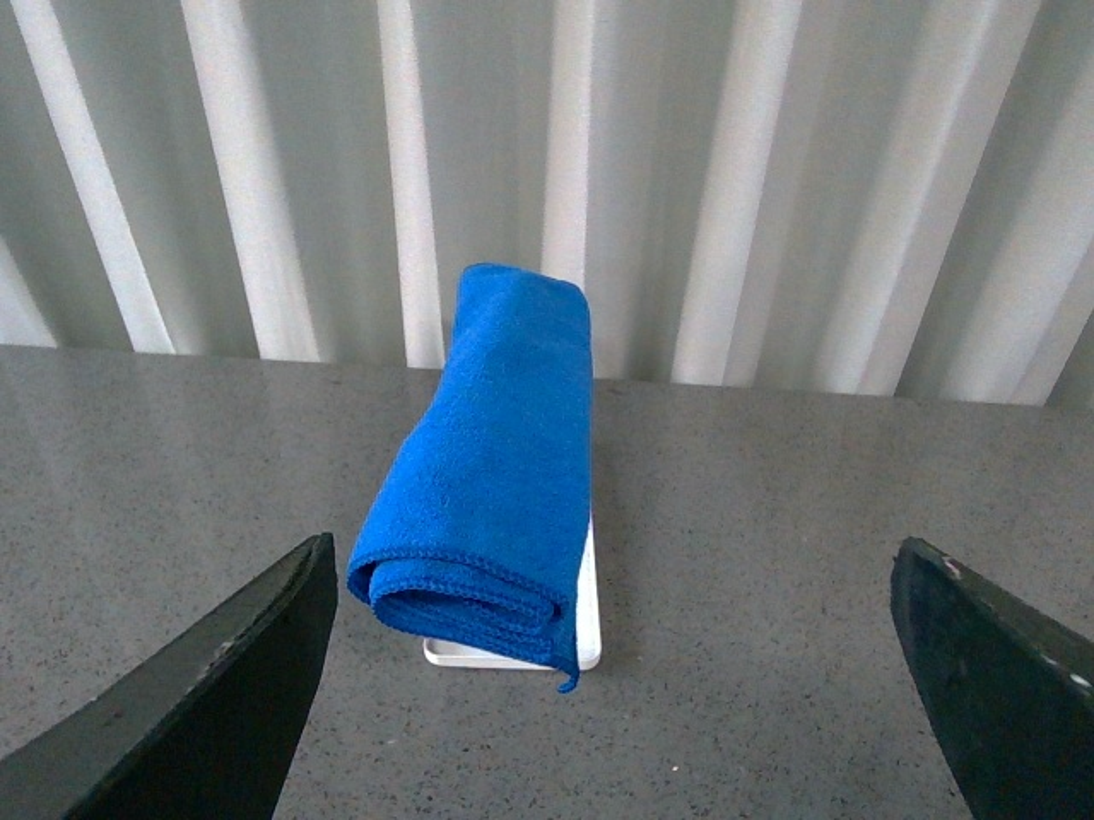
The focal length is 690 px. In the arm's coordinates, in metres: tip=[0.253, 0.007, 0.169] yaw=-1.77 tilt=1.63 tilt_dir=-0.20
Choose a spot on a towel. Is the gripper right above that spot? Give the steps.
Towel: at (486, 455)
Where the gripper would land: below the image
Gap right in the image ~ -0.036 m
Gap up in the image ~ 0.207 m
Image right, in the arm's axes = (cos(yaw), sin(yaw)) = (cos(-1.77), sin(-1.77)) = (-0.198, -0.980)
Image up, in the arm's axes = (-sin(yaw), cos(yaw)) = (0.980, -0.198)
Move = gap right * image right + gap up * image up = -0.036 * (-0.198, -0.980) + 0.207 * (0.980, -0.198) = (0.210, -0.006) m
Target = tip + move = (0.253, 0.007) + (0.210, -0.006) = (0.463, 0.001) m
Distance to move = sqrt(0.210**2 + (-0.006)**2) = 0.210 m
Lined up (within 0.02 m)? 0.210 >= 0.02, so no
